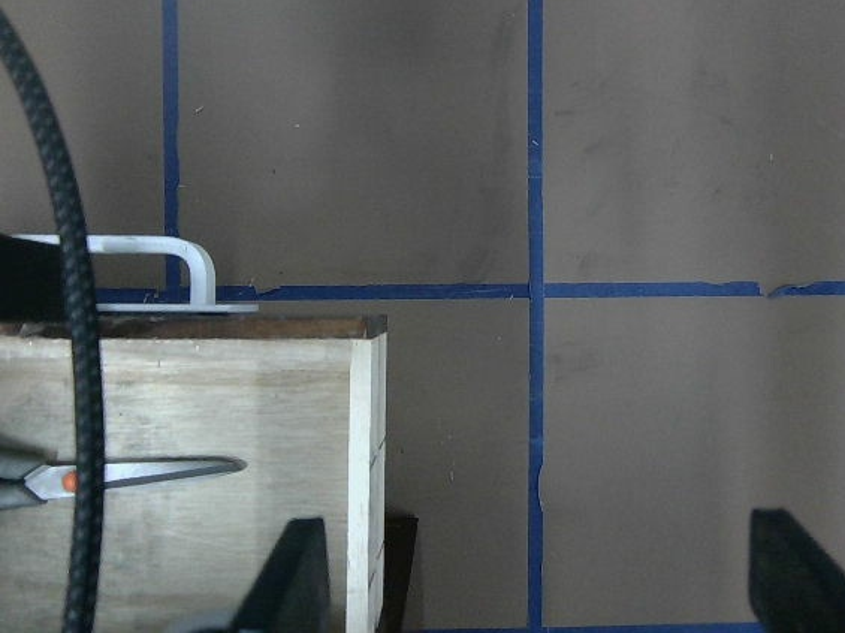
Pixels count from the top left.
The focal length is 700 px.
Input: Which way is the scissors from the gripper, left or right? Tell me briefly.
Output: From what I can see, left.
Input: Give me the depth of the scissors. [inches] Tell me briefly.
Output: Approximately 13.7 inches.
